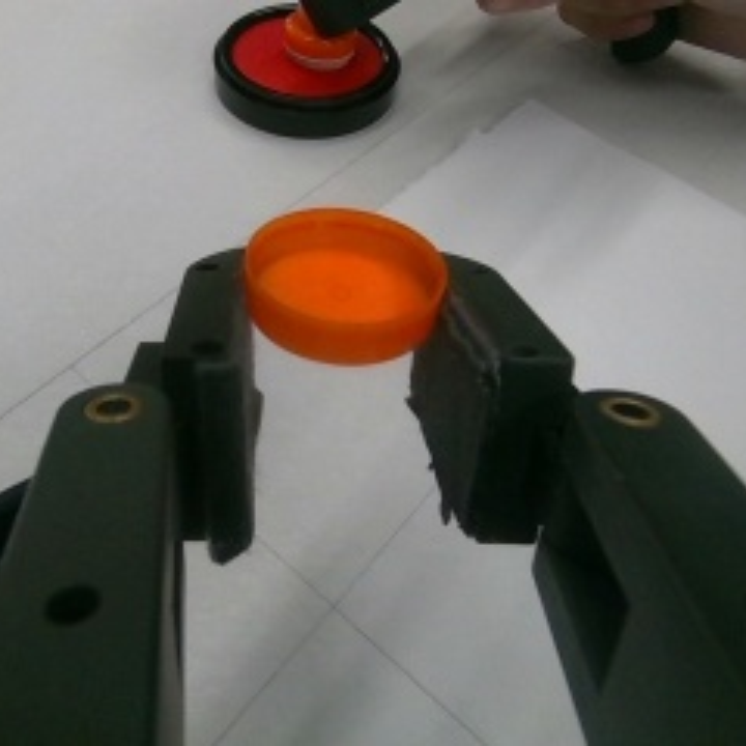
### Considering only the vertical axis of the image, is the shallow orange plastic cap located at (x=346, y=275) down or up from the red disc?
A) up B) down
B

### Is the width of the shallow orange plastic cap located at (x=346, y=275) larger than 20 millimetres?
A) Yes B) No
A

### Thinking about the shallow orange plastic cap located at (x=346, y=275), would the red disc need to go farther away from the camera or closer to the camera to end up in the same spot?
A) farther B) closer
B

